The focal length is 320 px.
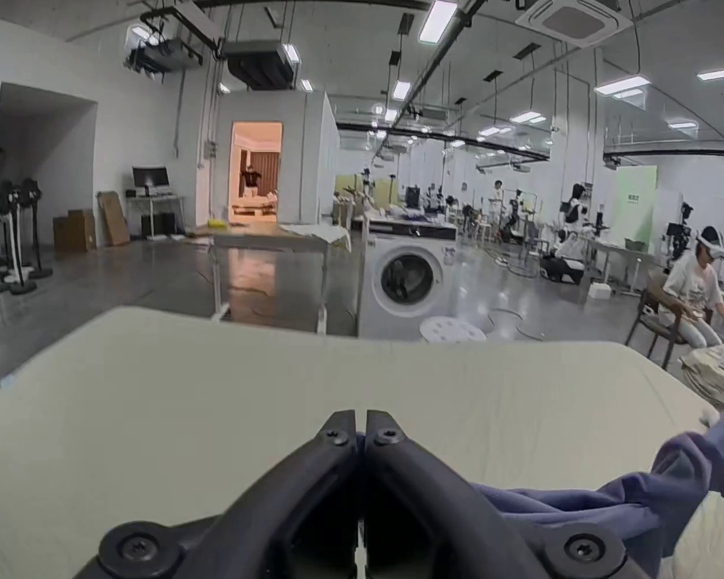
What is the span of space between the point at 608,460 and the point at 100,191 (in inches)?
236.67

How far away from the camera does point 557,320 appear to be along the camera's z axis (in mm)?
2877

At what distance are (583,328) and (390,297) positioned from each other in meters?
2.075

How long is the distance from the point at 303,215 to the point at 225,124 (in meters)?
2.639

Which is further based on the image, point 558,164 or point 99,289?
point 558,164

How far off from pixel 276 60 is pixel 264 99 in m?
1.386

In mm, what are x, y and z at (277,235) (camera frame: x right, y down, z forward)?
(-495, -313, 1828)

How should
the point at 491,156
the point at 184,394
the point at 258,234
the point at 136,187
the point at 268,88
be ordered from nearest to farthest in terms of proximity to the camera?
the point at 184,394
the point at 258,234
the point at 136,187
the point at 268,88
the point at 491,156

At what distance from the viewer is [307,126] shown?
6.084m

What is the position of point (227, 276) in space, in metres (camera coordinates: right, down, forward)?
(-1.491, -0.139, 3.394)

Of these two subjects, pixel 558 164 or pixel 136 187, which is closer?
pixel 136 187

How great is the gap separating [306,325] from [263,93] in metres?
5.765

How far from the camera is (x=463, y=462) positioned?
0.520 meters

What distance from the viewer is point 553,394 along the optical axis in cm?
72.6

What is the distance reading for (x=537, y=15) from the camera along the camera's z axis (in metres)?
2.301

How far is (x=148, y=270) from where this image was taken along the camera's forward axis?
326.9 cm

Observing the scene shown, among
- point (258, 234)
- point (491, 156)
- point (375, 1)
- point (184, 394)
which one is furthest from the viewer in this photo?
point (491, 156)

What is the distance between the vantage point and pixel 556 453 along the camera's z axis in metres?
0.525

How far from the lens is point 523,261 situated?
233.78 inches

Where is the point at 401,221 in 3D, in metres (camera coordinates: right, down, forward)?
(0.249, -0.426, 1.984)

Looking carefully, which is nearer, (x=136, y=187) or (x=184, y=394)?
(x=184, y=394)

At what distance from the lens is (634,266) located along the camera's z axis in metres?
4.255

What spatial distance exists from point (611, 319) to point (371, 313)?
9.515 ft
